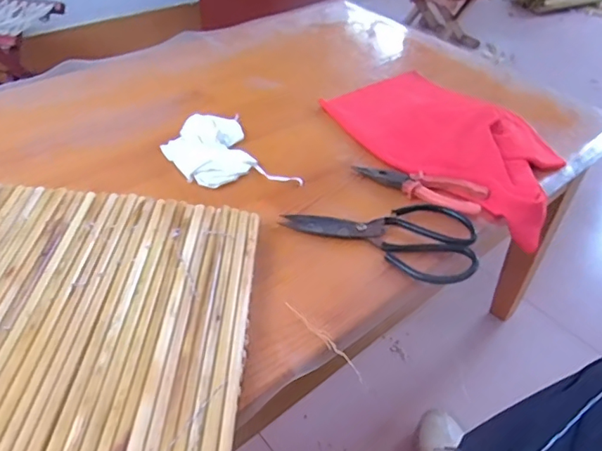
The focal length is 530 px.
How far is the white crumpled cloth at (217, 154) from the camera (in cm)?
63.6
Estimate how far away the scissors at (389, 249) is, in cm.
57.1
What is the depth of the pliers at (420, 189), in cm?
61.5
